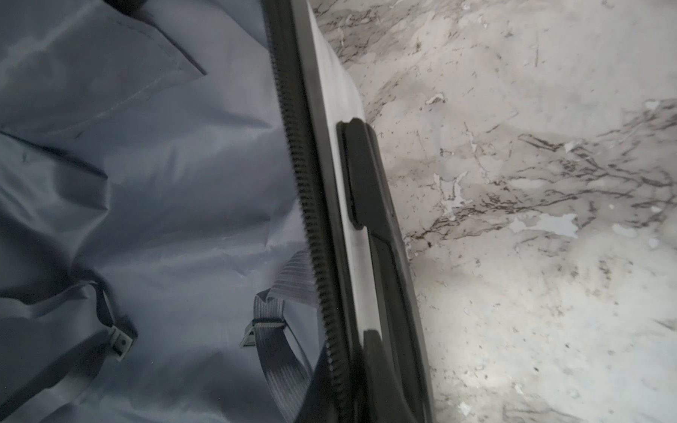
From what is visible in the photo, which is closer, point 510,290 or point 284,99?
point 284,99

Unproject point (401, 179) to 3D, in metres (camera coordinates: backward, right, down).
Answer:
(-0.177, 0.045, -0.022)

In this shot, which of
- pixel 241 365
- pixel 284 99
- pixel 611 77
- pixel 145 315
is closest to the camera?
pixel 284 99

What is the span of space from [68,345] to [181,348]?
114 mm

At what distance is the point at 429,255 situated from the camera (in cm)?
16.9

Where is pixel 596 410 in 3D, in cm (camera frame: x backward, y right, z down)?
(-13.4, 13.8, 9.9)

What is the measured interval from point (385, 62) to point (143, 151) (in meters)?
0.23

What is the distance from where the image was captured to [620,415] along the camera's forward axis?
0.13 m

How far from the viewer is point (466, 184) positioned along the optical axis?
16.0 centimetres

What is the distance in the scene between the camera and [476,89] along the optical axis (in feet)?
0.52

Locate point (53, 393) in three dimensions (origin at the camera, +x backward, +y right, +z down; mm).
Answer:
(-236, -255, 152)

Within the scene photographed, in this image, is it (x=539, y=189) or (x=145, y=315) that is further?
(x=145, y=315)

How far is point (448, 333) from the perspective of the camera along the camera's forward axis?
0.16 m

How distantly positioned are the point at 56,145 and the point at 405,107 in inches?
12.41

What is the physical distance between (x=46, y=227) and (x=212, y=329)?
0.661 feet

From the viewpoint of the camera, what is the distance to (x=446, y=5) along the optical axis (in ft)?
0.54

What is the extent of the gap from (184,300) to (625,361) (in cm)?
31.3

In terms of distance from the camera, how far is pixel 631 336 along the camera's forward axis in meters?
0.13

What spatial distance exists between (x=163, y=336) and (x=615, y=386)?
0.34m

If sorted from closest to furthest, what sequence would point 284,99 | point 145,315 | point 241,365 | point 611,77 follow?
point 284,99 < point 611,77 < point 241,365 < point 145,315

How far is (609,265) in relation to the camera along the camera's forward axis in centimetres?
13.2

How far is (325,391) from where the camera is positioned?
0.220ft

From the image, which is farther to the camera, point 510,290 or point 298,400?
point 298,400
